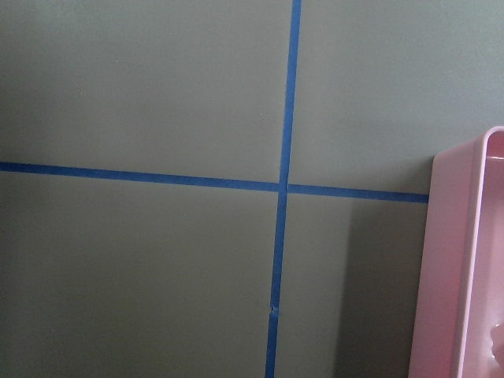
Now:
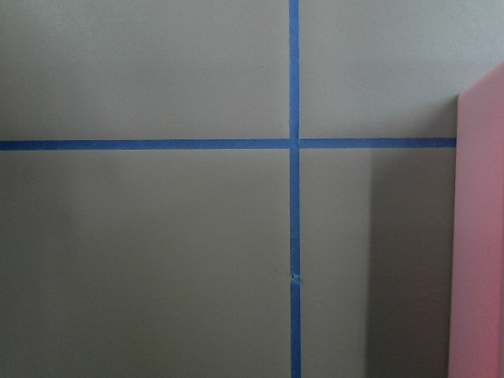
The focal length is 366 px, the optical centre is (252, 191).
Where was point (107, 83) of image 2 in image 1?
[113, 117]
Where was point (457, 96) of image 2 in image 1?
[432, 157]
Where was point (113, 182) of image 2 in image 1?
[112, 210]
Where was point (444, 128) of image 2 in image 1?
[418, 185]
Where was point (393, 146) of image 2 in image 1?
[372, 198]
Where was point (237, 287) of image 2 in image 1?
[220, 316]
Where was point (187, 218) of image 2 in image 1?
[178, 249]
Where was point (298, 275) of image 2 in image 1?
[277, 308]
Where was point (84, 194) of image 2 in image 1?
[84, 219]
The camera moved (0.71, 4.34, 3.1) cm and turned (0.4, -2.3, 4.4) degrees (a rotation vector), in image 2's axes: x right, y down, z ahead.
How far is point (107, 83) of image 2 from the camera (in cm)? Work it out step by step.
Same point in image 1: (113, 117)
Lens distortion: small
Without the rotation = (113, 117) rotated by (-0.4, 2.3, -4.4) degrees = (125, 131)
Shift in y = 131 - 83 = 48 px
Pixels from centre = 131 - 191 = -60 px
Depth = (focal length * move down - pixels from centre * move ahead) / shift = (366 * 4.34 - (-60) * 3.1) / 48 = (1588.44 - (-186)) / 48 = 1774.44 / 48 = 37.0 cm
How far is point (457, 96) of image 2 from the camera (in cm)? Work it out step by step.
Same point in image 1: (432, 157)
Lens distortion: small
Without the rotation = (432, 157) rotated by (-0.4, 2.3, -4.4) degrees = (447, 144)
Shift in y = 144 - 96 = 48 px
Pixels from centre = 144 - 191 = -47 px
Depth = (focal length * move down - pixels from centre * move ahead) / shift = (366 * 4.34 - (-47) * 3.1) / 48 = (1588.44 - (-145.7)) / 48 = 1734.14 / 48 = 36.1 cm
